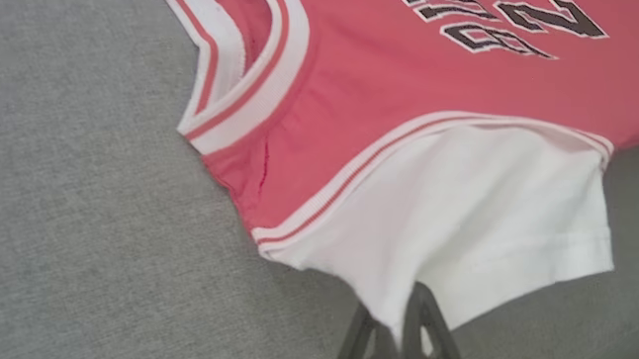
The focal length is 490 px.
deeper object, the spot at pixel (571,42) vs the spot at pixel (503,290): spot at pixel (571,42)
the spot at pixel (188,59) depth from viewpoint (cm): 25.1
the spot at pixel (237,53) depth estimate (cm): 25.4
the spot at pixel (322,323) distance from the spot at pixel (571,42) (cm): 24.3
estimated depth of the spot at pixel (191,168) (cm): 22.5
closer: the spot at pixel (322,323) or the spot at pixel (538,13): spot at pixel (322,323)
